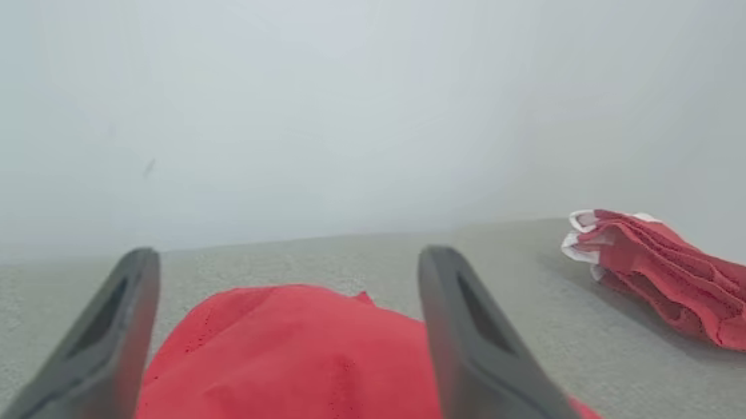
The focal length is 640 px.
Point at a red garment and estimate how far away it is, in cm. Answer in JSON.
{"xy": [734, 306], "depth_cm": 39.4}
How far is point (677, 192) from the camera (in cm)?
95.7
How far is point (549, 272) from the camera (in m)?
0.48
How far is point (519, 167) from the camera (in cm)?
76.5
